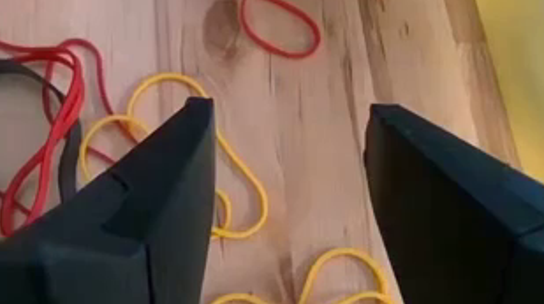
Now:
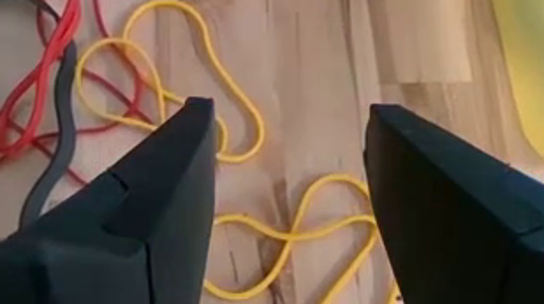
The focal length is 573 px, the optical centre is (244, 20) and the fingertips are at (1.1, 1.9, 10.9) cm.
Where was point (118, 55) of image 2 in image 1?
[122, 132]
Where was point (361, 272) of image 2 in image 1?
out of view
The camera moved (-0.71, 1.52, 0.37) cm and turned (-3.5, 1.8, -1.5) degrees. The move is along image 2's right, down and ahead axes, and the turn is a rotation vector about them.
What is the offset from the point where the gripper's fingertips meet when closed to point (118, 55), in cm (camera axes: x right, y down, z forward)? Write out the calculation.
In image 1: (122, 132)
Lens distortion: small
With the camera's turn undone = (122, 132) rotated by (3.5, -1.8, 1.5) degrees = (102, 93)
Disparity in y = 93 - 55 = 38 px
Pixels from centre = 93 - 20 = 73 px
Depth = (focal length · move down - pixels from centre · move ahead) / disparity = (573 · 1.52 - 73 · 0.37) / 38 = (870.96 - 27.01) / 38 = 843.95 / 38 = 22.2 cm
Right of the camera = (x - centre x) · depth / focal length = (118 - 244) · 22.2 / 573 = -4.9 cm
Down from the camera = (y - centre y) · depth / focal length = (55 - 20) · 22.2 / 573 = 1.4 cm
From the fingertips = (right, down, depth) - fingertips = (-4.9, 1.4, 22.2) - (1.1, 1.9, 10.9) = (-6.0, -0.5, 11.3) cm
Would closing now pinch that exact spot? no
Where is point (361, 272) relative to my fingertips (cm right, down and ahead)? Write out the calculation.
In image 1: out of view, so can't triangulate
Estimated depth ≈ 20.8 cm
Right of the camera ≈ 4.3 cm
Down from the camera ≈ 9.3 cm
From the fingertips = (right, down, depth) - fingertips = (4.3, 9.3, 20.8) - (1.1, 1.9, 10.9) = (3.2, 7.4, 9.9) cm
Would closing now pinch that exact spot? no
